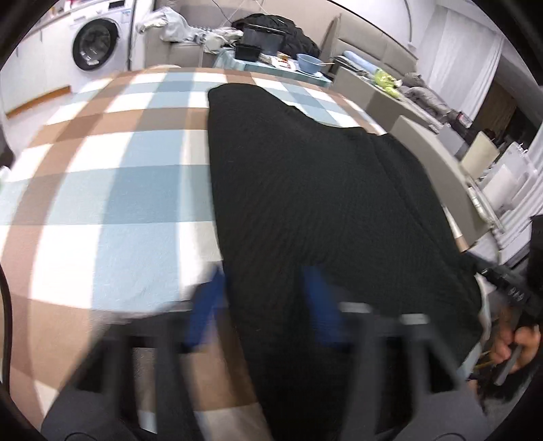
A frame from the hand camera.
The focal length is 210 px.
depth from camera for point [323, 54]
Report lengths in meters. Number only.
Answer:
2.438
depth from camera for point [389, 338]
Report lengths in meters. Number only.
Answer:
0.054
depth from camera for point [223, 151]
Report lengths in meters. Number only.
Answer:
0.174
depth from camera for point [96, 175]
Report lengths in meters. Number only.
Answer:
0.163
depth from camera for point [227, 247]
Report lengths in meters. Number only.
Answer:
0.125
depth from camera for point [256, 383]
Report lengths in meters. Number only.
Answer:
0.085
